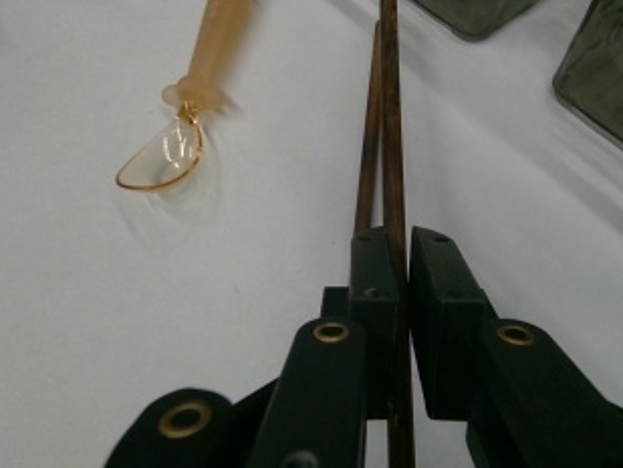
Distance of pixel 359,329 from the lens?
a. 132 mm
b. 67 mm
b
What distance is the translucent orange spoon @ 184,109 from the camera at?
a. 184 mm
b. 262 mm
a
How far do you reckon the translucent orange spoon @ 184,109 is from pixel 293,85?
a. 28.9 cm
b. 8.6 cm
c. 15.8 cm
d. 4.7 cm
d
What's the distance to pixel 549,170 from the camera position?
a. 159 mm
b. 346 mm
a
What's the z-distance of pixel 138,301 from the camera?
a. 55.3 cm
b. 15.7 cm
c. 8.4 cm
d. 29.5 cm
b
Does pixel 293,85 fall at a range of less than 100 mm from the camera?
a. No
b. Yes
a
